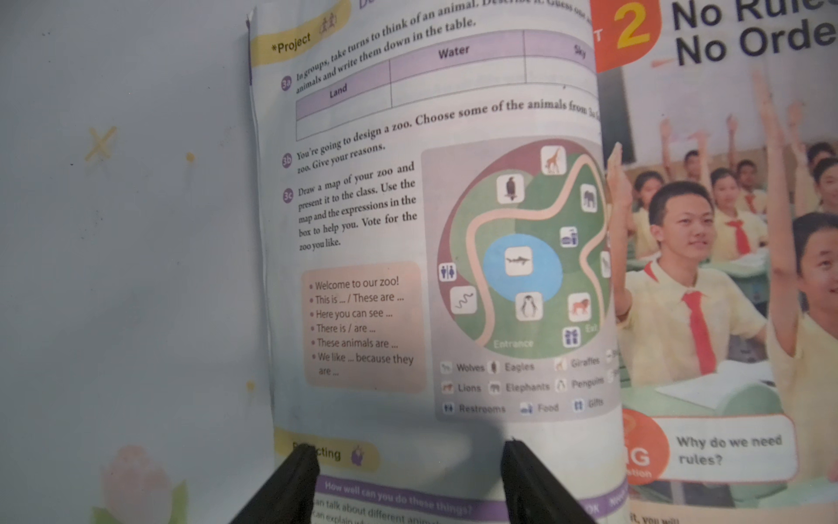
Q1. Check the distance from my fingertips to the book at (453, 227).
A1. 6.6 centimetres.

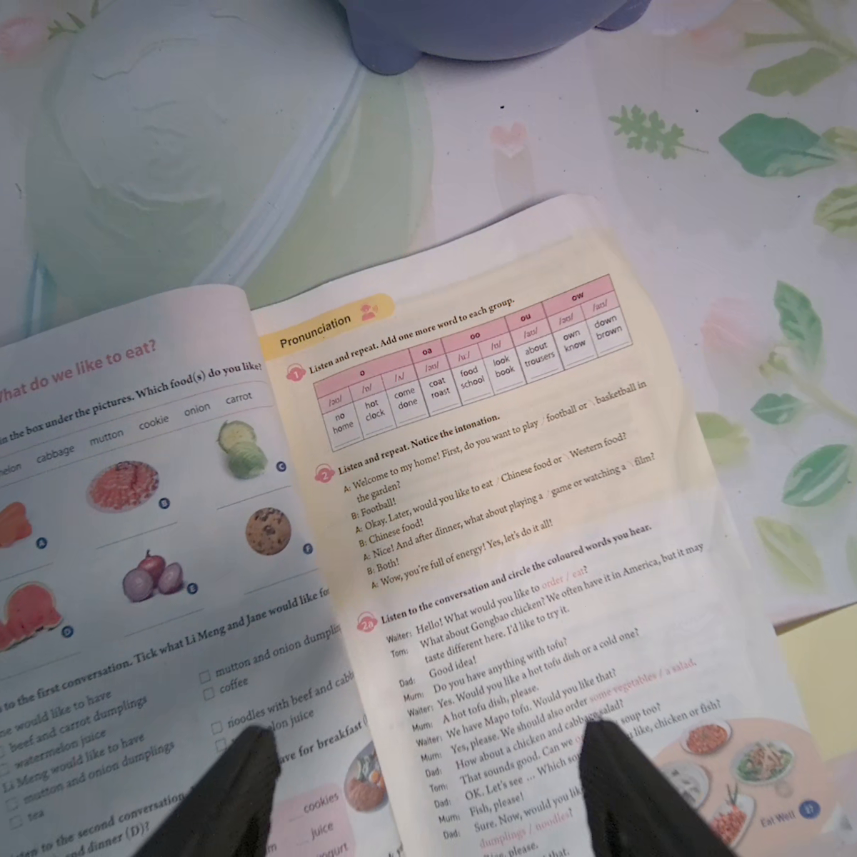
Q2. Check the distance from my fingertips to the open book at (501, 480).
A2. 11.3 centimetres.

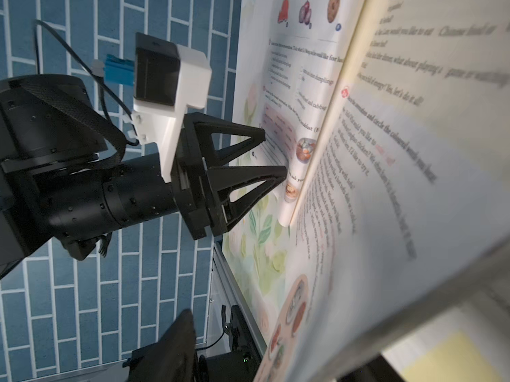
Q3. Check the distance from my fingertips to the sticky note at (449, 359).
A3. 8.7 centimetres.

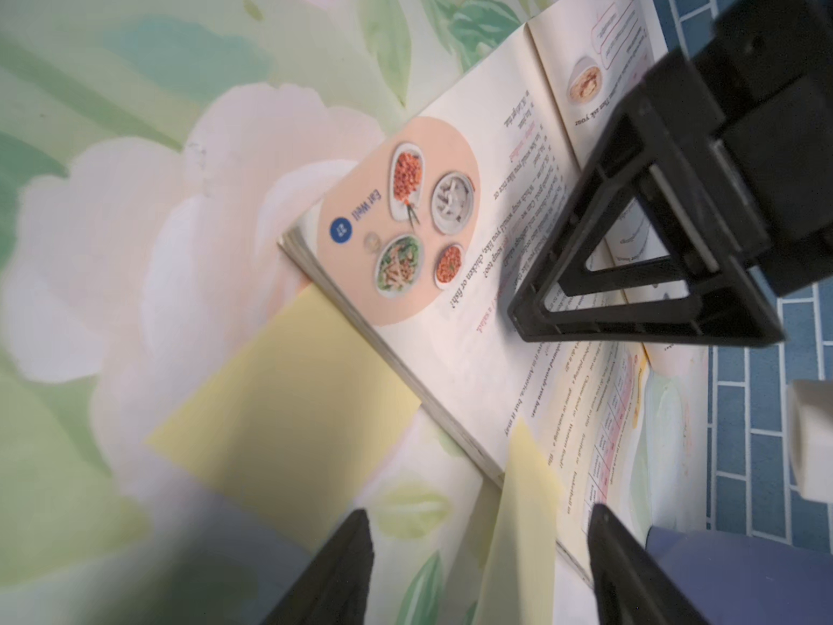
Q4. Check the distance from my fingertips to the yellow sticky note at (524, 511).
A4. 8.0 centimetres.

